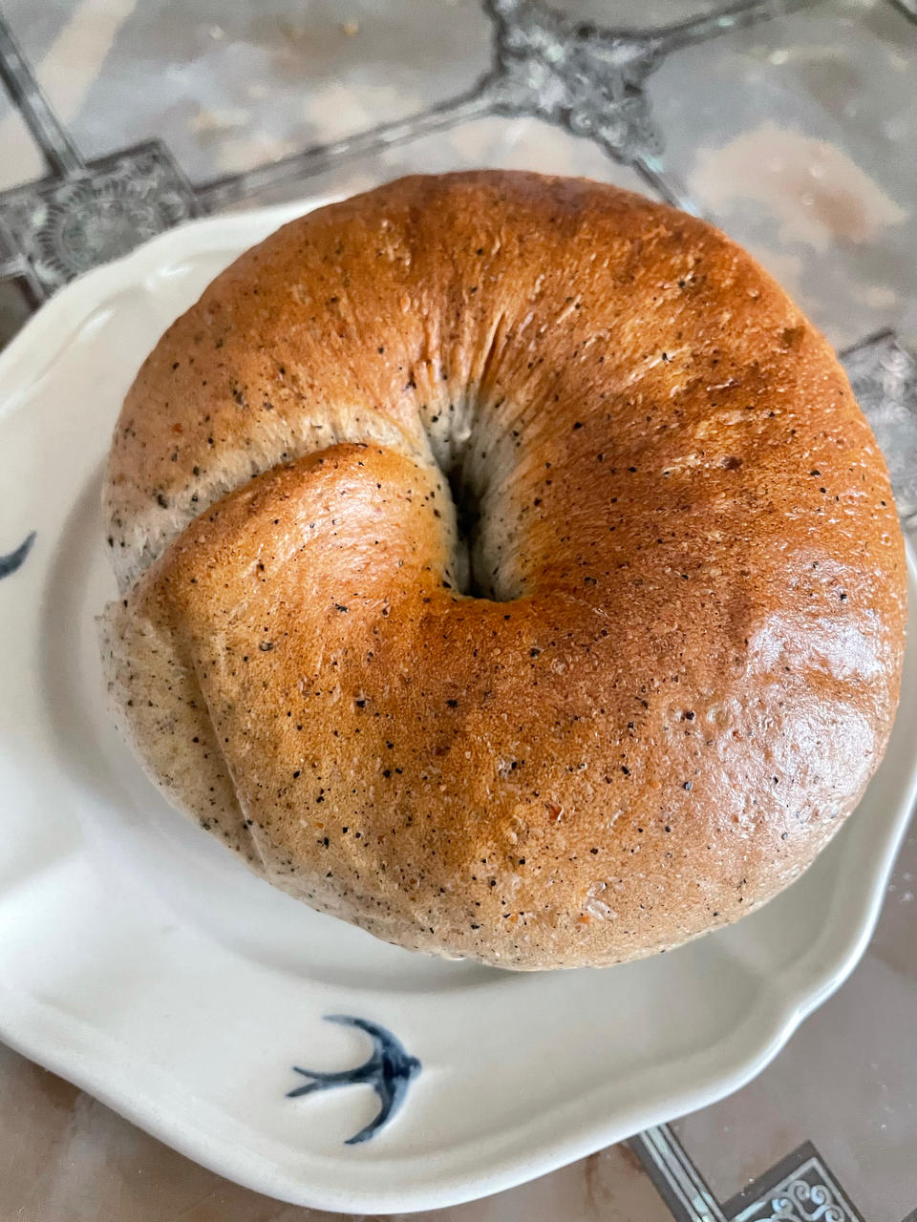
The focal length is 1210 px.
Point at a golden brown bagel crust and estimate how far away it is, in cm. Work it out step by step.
Pixel: (588, 563)
Opposite edges: (179, 326), (839, 820)
Span in the image = sqrt((839 - 179)^2 + (820 - 326)^2) = 824 px
Real span ≈ 10.5 cm
Distance = focal length * real span / span in the image = 1210 * 10.5 / 824 = 15.4 cm
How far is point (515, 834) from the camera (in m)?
0.144
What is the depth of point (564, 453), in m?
0.161
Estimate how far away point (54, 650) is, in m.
0.193
